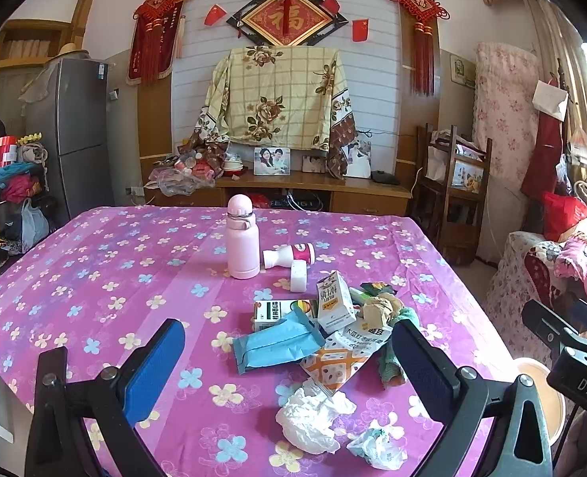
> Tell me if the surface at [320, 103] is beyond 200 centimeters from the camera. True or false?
false
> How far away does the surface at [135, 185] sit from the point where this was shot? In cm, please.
roughly 181.4 centimeters
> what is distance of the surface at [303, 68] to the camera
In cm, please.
roughly 134.4 centimeters
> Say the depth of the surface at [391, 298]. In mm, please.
roughly 344 millimeters
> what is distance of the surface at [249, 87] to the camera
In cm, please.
roughly 140.9 centimeters
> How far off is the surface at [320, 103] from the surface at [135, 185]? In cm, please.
roughly 168.1 centimeters
